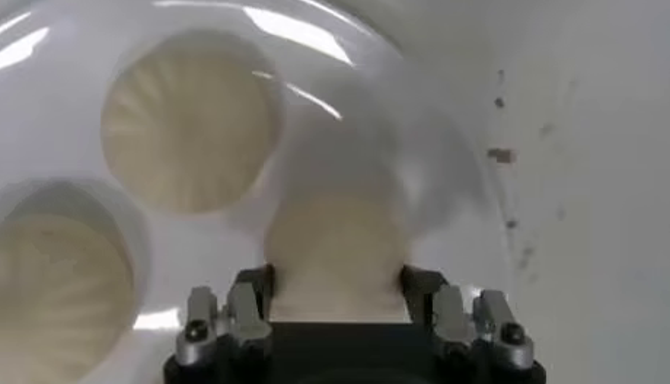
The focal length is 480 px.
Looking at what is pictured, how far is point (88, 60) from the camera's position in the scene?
241mm

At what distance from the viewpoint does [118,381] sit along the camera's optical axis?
10.09 inches

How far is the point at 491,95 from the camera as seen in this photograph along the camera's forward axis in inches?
11.31

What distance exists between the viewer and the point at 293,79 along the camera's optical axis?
25.9cm

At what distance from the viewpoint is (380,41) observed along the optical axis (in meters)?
0.266

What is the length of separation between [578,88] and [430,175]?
0.114m

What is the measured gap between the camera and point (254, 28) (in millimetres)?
253

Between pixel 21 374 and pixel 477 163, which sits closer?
pixel 21 374

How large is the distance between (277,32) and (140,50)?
0.074 metres

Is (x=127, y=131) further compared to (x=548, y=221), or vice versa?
(x=548, y=221)

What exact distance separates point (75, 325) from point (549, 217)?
0.877 feet

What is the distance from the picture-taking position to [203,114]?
24.2 cm

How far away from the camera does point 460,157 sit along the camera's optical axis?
0.274 m

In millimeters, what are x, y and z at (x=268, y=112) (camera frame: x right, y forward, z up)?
(-36, 255, 43)

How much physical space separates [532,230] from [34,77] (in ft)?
0.956

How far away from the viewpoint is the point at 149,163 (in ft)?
0.790

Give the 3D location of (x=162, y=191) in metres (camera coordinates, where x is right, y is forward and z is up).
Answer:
(-0.090, 0.243, 0.000)

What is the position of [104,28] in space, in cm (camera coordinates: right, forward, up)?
(-12.1, 23.9, 8.6)

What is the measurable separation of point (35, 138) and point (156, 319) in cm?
11.5

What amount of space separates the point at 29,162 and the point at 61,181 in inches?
0.73
